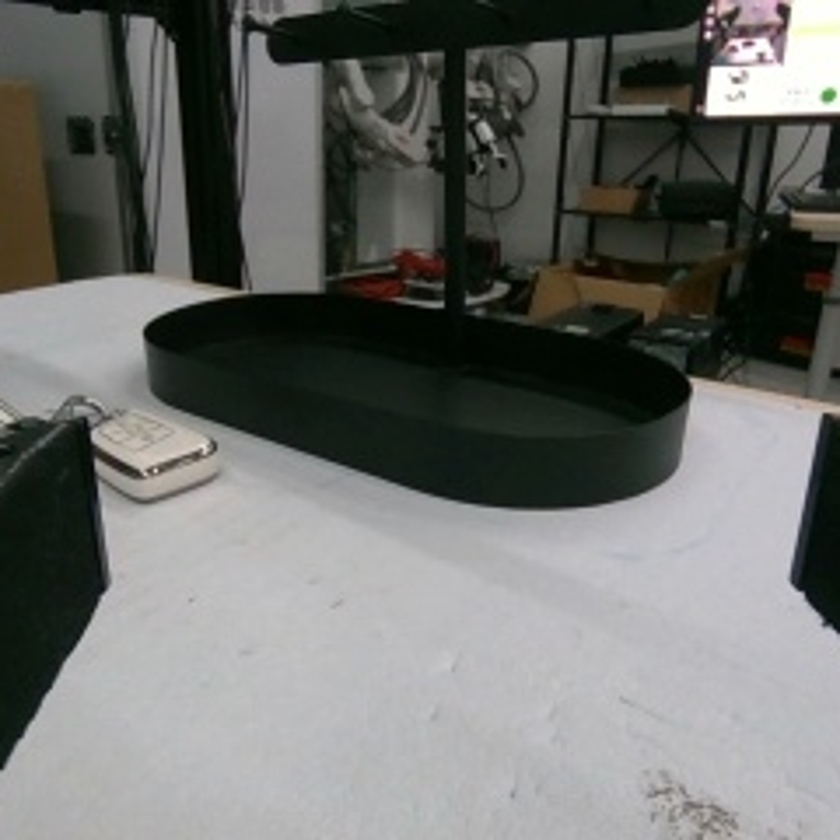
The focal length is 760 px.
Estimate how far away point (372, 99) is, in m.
3.084
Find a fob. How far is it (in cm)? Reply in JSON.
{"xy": [152, 456], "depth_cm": 29.3}
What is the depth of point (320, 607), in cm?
22.7
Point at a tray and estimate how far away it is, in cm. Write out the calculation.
Pixel: (495, 411)
Opposite edges: (148, 355), (679, 444)
Apparent span = sqrt((679 - 148)**2 + (444 - 355)**2) = 538 px
True span ~ 25.3 cm
Distance from the camera = focal length * true span / apparent span = 760 * 25.3 / 538 = 35.7 cm
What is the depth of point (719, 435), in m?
0.351
